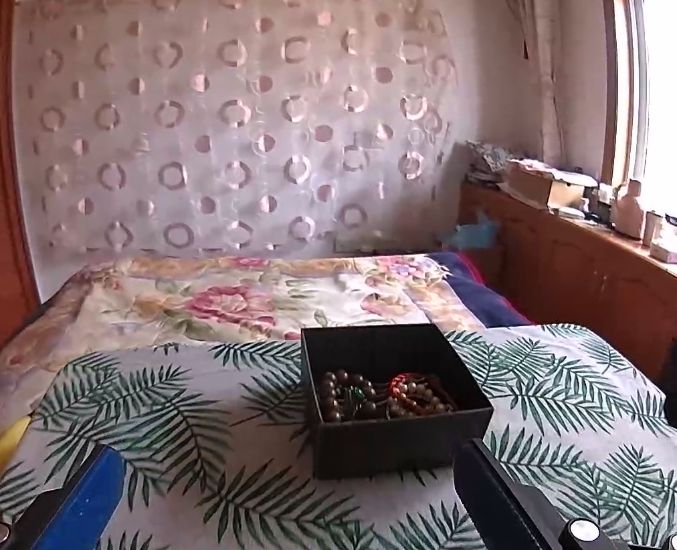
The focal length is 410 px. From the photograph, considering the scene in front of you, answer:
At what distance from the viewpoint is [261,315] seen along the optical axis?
113.3 cm

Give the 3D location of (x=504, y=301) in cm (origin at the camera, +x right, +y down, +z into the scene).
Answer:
(56.4, 7.4, 132.0)

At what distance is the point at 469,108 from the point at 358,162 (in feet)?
2.512

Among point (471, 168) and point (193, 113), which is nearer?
point (193, 113)

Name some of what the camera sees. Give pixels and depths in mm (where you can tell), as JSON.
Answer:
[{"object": "black box", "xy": [391, 450], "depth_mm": 268}, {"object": "flower blanket", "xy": [237, 297], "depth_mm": 1258}, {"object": "bed", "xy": [592, 410], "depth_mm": 354}, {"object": "leaf-print bedspread", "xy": [224, 544], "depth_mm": 211}, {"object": "red-corded strand", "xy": [394, 385]}]

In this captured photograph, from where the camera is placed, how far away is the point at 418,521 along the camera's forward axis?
0.786 ft

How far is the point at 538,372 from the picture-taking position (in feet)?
1.374

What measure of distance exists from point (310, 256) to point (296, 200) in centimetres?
33.4

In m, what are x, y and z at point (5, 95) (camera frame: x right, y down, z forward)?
(-0.957, -0.591, 0.843)

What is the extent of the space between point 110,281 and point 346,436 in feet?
3.946

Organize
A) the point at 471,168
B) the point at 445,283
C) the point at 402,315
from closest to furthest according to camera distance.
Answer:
the point at 402,315 < the point at 445,283 < the point at 471,168

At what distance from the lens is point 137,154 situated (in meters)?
1.869

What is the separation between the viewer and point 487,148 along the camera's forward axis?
2192mm

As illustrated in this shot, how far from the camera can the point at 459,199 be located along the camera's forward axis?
7.802ft

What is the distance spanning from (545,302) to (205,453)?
1762 millimetres

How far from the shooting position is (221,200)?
2073 mm

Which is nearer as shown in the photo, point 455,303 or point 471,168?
point 455,303

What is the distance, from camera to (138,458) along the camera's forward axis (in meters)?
0.270
